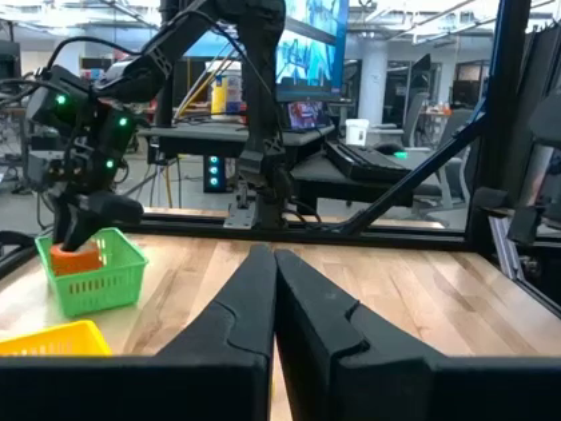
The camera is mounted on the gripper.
gap fingertips the basket seen at column 98, row 289 (cm)	41.4
